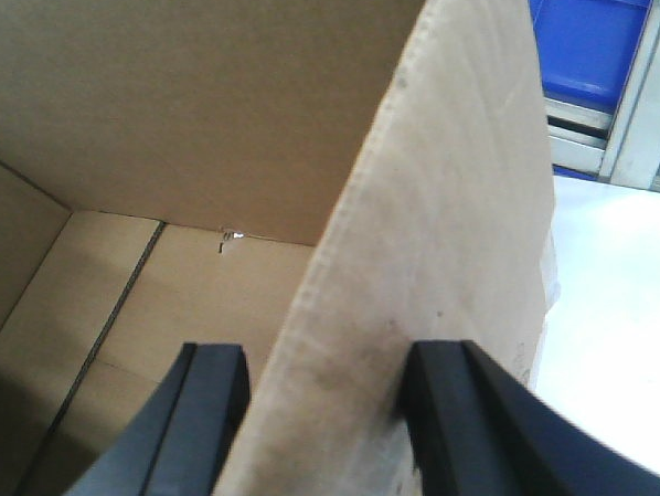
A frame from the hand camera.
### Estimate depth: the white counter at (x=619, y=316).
58.1 centimeters

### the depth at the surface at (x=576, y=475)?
6.6 centimeters

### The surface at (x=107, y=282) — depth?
40.1 centimeters

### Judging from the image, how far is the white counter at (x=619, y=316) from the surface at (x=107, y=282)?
50.7 centimeters

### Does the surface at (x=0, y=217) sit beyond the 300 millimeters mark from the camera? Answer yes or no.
yes

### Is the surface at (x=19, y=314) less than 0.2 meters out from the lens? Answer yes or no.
no

